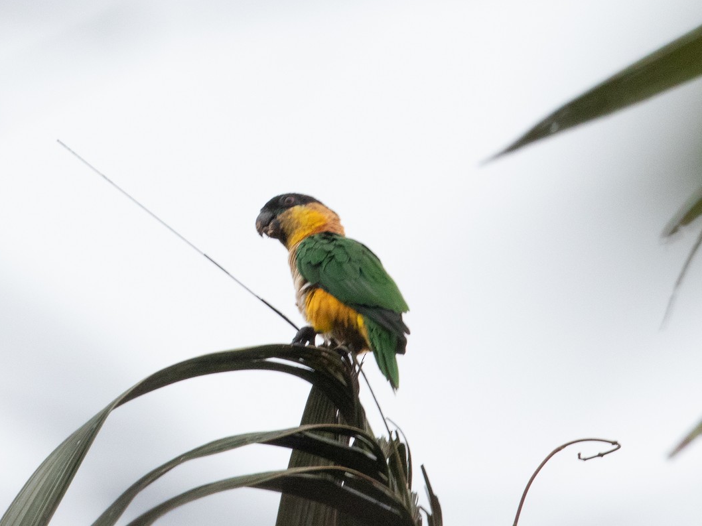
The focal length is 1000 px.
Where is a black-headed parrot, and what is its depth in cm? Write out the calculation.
Position in the image: (338, 282)
Edges: (276, 197), (399, 382)
Size in pixels = sqrt((399 - 276)**2 + (382 - 197)**2) = 222 px
Real size ~ 22.0 cm
Distance = focal length * real size / size in pixels = 1000 * 22.0 / 222 = 99.1 cm
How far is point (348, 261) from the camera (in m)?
1.007
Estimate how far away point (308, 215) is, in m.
1.181
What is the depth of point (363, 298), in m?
0.955
